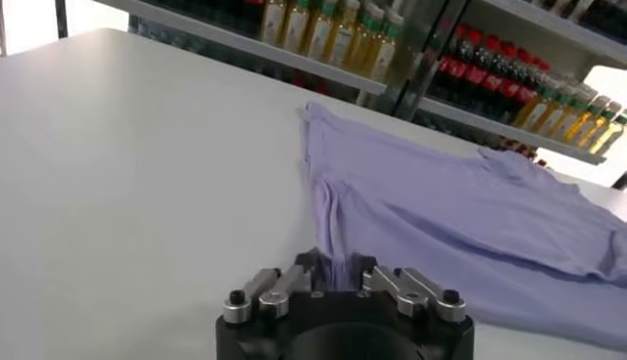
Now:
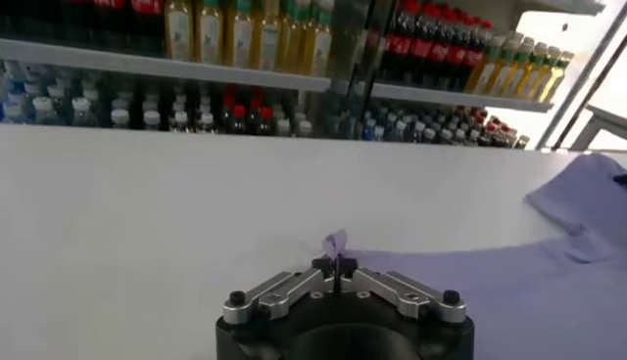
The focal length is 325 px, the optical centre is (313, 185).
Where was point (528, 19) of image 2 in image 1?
[598, 74]
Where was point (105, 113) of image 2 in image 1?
hidden
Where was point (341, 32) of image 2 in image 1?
[405, 48]
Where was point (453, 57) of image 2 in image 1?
[505, 89]
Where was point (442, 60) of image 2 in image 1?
[494, 90]
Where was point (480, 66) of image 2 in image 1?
[532, 103]
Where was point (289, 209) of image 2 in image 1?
[321, 131]
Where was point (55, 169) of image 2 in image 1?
[184, 71]
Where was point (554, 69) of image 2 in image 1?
[612, 124]
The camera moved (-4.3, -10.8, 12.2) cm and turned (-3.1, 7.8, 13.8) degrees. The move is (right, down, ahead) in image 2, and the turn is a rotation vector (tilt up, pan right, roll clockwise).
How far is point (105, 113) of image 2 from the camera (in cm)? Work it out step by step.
Match in image 1: hidden, so can't triangulate
Depth ≈ 83.0 cm
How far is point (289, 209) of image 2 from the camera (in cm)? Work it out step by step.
Match in image 1: (321, 131)
Lens distortion: small
Without the rotation = (321, 131) rotated by (3.1, -7.8, -13.8) degrees = (261, 117)
Shift in y = 117 - 209 = -92 px
Pixels from centre = 117 - 185 = -68 px
Depth = (focal length × move down - pixels from centre × move ahead) / shift = (325 × (-10.8) - (-68) × 12.2) / (-92) = (-3510 - (-829.6)) / (-92) = -2680.4 / (-92) = 29.1 cm
